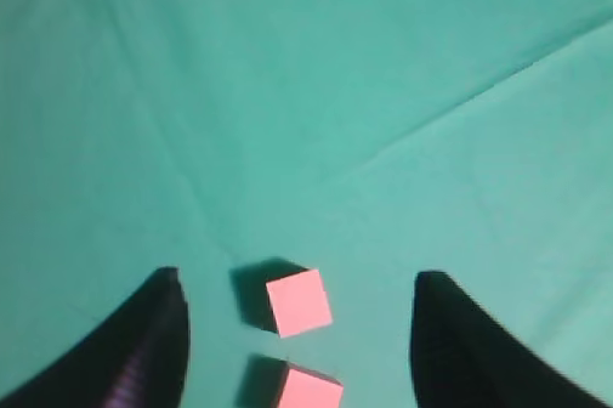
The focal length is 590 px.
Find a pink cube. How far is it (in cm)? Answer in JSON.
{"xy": [298, 295], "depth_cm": 33.9}
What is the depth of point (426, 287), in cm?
10.8
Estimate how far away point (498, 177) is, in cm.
39.8
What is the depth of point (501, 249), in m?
0.39
